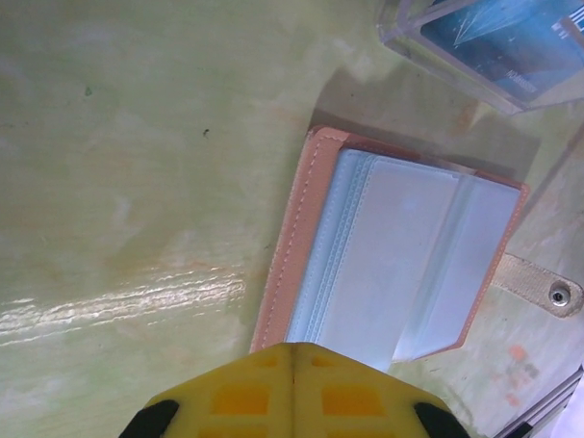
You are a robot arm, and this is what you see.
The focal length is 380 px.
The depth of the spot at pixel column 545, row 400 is 529 millimetres.
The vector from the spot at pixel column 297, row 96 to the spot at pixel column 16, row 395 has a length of 109 millimetres.
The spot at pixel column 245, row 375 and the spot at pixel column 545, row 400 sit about 628 millimetres from each other.
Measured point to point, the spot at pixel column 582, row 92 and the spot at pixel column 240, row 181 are 156 millimetres apart.
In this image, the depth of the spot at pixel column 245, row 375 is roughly 73 millimetres.
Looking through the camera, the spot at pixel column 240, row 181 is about 110 millimetres away.
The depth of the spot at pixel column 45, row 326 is 92 millimetres.
